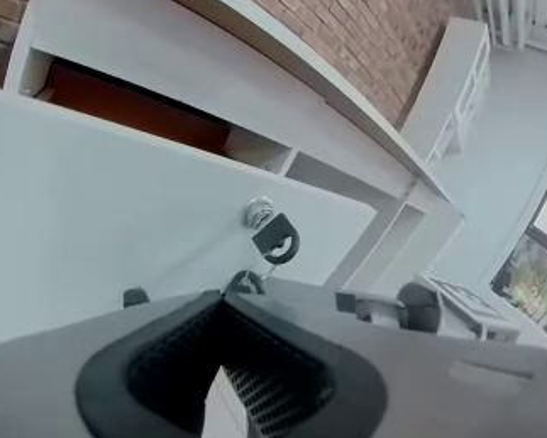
Is the surface at (315,4) nearer the camera than the surface at (339,328), or is it the reverse?
=> surface at (339,328)
Who is nearer to the camera, the surface at (198,312) or the surface at (424,261)?
=> surface at (198,312)
the camera and the surface at (353,112) less than 200 mm apart?
=> No.
